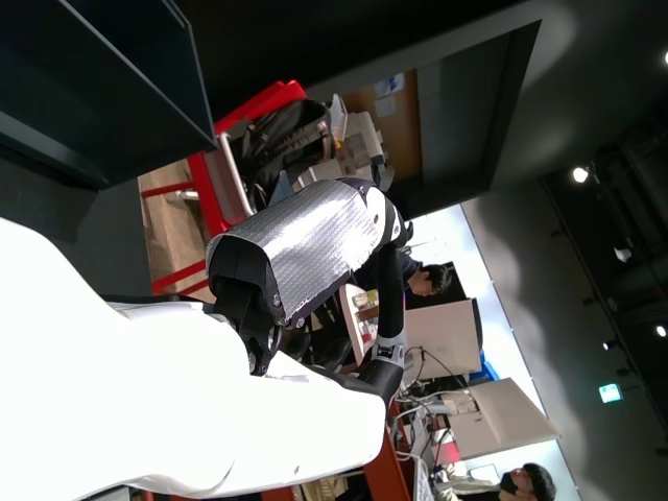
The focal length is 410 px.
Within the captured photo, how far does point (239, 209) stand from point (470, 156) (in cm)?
400.9

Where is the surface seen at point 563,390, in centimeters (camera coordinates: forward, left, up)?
(504.6, -280.8, -172.0)

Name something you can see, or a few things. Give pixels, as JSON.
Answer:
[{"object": "person", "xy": [526, 482]}]

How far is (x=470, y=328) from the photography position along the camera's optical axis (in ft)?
4.718

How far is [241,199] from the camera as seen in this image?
1.166 metres

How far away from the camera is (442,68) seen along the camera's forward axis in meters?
3.231

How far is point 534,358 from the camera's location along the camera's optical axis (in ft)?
16.971

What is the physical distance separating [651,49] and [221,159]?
3.571 m

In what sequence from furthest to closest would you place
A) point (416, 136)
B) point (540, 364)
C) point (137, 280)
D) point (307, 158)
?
point (540, 364), point (416, 136), point (307, 158), point (137, 280)

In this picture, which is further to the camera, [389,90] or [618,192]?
[618,192]

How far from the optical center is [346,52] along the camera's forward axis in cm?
253.2

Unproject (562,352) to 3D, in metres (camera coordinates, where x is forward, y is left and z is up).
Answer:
(5.126, -2.836, -1.258)

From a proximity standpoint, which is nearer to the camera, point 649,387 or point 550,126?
point 550,126

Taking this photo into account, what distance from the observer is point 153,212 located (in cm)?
168.5

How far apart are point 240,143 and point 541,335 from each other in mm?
5114

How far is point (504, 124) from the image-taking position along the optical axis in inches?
148.06

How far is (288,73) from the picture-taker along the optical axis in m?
2.610

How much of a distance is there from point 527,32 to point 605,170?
2.937 metres
